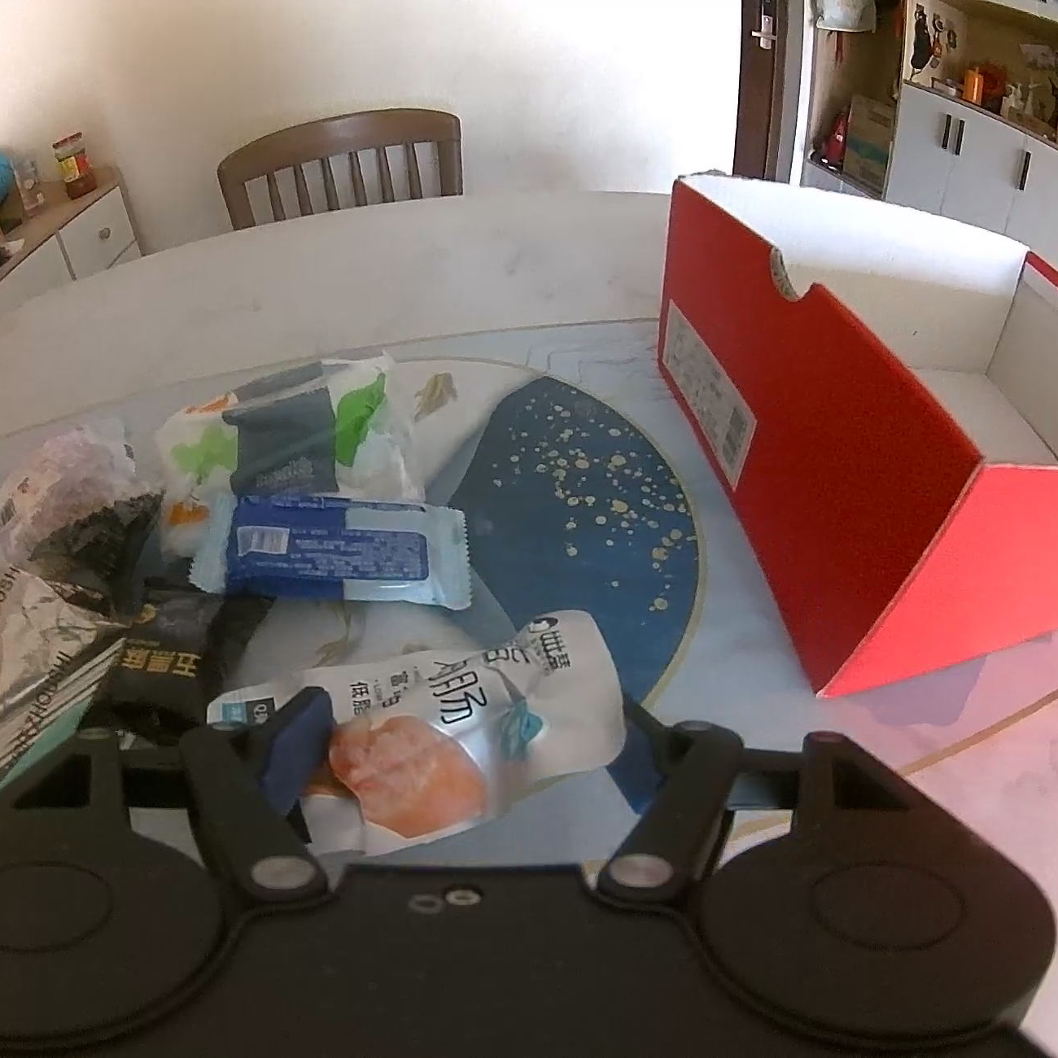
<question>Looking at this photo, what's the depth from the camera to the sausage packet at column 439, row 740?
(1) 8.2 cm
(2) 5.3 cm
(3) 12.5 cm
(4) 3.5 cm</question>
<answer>3</answer>
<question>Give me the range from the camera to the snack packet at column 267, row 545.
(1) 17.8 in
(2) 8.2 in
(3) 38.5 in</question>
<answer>2</answer>
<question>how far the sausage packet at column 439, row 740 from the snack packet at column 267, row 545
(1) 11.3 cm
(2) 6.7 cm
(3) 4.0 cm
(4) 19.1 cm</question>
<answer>1</answer>
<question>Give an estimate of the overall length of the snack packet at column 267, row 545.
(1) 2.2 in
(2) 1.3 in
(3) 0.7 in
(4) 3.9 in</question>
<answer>4</answer>
